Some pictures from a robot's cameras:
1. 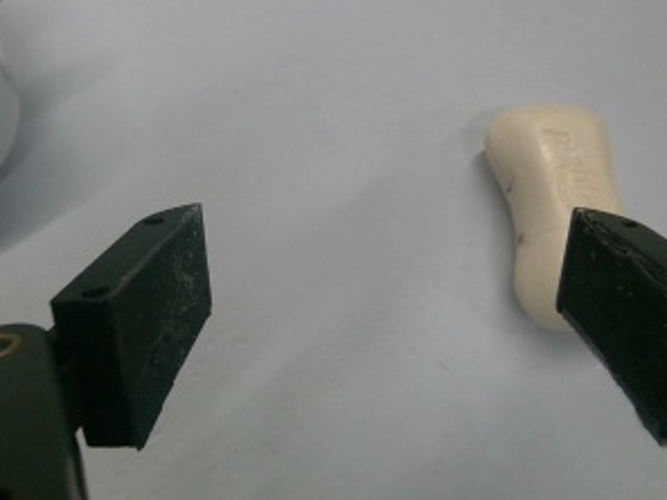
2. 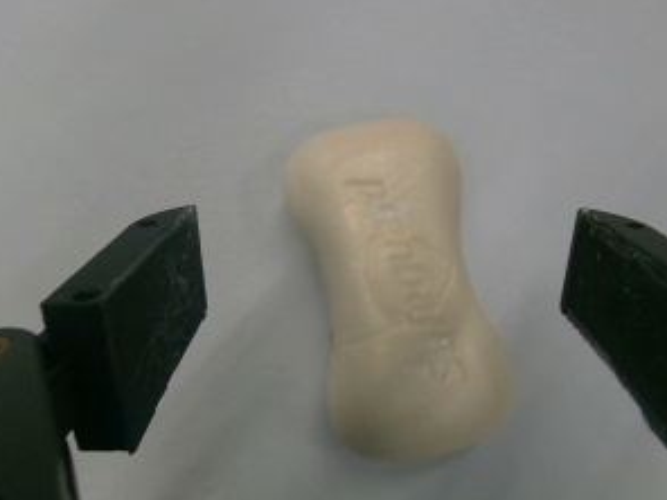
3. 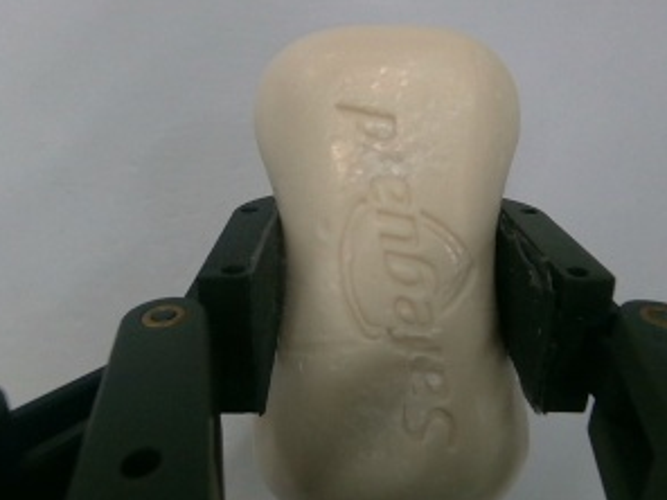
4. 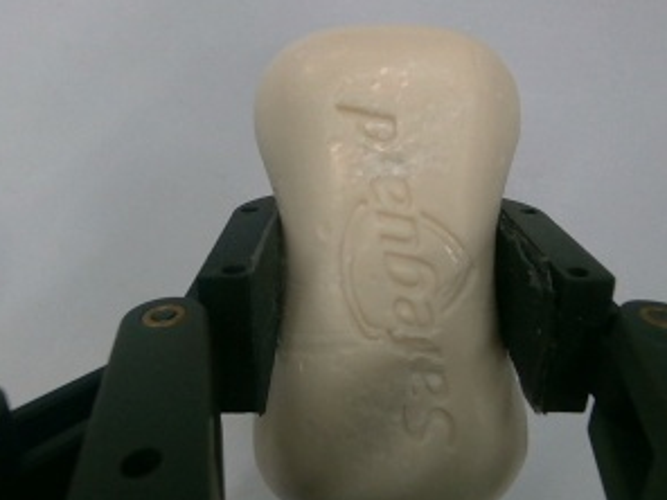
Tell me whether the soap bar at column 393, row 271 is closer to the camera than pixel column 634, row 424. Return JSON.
{"result": false}
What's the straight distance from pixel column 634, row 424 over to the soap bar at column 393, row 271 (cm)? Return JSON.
{"result_cm": 4.4}
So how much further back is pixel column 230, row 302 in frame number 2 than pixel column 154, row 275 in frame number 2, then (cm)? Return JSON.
{"result_cm": 6.5}
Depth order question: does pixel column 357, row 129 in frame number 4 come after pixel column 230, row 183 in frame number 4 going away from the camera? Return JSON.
{"result": false}
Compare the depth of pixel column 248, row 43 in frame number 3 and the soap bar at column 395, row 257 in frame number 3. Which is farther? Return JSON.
{"result": "pixel column 248, row 43 in frame number 3"}
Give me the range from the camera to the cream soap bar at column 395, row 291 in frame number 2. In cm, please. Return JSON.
{"result_cm": 12.2}
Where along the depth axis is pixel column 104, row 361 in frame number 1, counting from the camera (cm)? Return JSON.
{"result_cm": 7.4}
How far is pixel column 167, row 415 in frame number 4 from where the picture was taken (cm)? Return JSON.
{"result_cm": 5.7}
